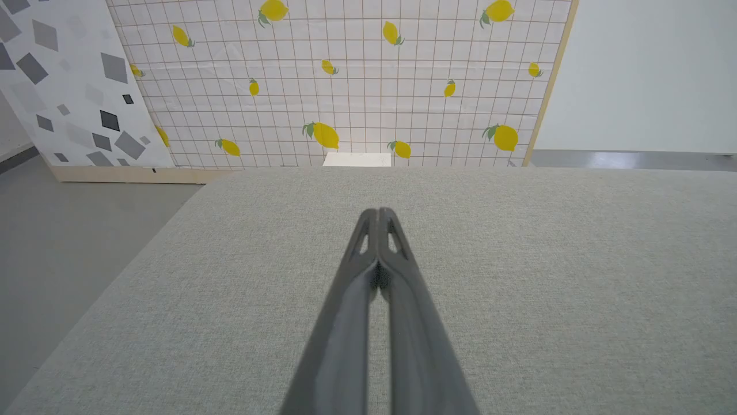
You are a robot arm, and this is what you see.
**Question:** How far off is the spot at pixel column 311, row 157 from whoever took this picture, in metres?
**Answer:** Roughly 1.011 m from the viewpoint.

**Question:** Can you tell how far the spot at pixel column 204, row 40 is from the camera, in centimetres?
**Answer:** Somewhere near 80.2 cm.

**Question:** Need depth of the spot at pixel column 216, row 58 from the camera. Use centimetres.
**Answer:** About 83.1 cm.

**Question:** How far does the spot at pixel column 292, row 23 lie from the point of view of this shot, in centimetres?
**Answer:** Roughly 77.2 cm.

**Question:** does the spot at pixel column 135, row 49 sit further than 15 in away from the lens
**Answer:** yes

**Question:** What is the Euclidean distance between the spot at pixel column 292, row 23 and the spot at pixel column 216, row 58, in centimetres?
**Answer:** It's about 25.7 cm.

